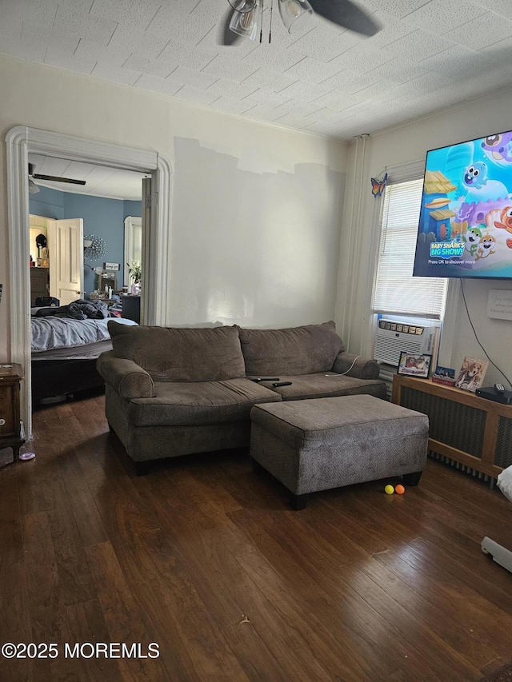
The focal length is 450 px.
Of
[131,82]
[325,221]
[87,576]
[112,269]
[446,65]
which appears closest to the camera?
[87,576]

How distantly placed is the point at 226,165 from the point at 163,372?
190 cm

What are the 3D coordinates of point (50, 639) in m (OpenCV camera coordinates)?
(-0.71, 1.03, 1.56)

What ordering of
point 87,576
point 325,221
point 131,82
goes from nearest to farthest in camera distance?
1. point 87,576
2. point 131,82
3. point 325,221

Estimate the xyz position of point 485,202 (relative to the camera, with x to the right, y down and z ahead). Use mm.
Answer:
(1514, -914, 2996)

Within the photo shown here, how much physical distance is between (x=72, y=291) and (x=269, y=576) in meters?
6.87

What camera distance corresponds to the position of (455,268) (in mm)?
3207

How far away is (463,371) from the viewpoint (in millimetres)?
3270

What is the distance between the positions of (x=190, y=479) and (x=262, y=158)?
9.39 ft

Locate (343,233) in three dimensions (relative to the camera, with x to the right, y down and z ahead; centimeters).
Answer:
(89, -110, 463)

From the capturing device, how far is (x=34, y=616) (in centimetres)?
166

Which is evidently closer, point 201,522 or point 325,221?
point 201,522

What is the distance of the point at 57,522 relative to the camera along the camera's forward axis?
2.29 m

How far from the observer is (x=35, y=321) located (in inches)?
172

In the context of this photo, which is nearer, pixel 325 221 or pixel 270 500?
pixel 270 500

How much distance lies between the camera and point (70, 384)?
4395 millimetres

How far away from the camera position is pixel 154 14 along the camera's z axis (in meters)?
2.39

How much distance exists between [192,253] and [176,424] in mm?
1629

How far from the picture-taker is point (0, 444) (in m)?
2.89

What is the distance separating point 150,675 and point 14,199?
2.94 m

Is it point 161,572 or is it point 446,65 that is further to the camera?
point 446,65

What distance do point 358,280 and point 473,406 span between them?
71.3 inches

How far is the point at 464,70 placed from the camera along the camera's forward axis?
2.88 m
